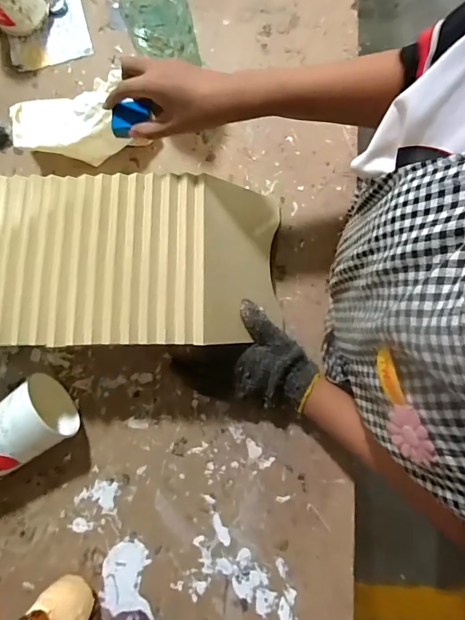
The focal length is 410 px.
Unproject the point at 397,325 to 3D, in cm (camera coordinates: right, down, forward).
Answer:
(10.4, 0.7, 25.8)

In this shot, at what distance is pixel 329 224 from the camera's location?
0.553m

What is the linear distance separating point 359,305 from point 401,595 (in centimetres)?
129.0

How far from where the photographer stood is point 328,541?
21.34 inches

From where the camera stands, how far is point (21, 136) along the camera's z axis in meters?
0.526

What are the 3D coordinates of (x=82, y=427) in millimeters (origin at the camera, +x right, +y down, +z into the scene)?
(-191, 144, 561)

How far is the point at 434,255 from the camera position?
24.7cm

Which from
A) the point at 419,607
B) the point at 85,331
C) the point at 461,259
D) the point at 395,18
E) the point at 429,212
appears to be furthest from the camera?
the point at 395,18

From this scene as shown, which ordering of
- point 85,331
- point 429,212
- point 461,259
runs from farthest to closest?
point 85,331 > point 429,212 > point 461,259

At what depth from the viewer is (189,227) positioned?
45.9cm

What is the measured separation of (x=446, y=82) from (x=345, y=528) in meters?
0.506

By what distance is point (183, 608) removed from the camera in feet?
1.761

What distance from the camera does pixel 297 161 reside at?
0.560 metres

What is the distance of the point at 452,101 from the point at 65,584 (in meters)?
0.603

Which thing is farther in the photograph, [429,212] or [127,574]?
[127,574]

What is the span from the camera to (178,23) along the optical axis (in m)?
0.445

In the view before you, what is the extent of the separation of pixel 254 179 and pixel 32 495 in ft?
1.627

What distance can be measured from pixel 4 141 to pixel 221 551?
626 millimetres

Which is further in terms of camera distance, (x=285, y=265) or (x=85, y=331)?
(x=285, y=265)

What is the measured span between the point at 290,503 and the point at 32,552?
0.315 meters

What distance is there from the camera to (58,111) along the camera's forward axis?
0.546 metres

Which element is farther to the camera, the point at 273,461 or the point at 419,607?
the point at 419,607

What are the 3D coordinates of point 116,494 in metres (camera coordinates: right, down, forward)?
(-0.142, 0.219, 0.549)
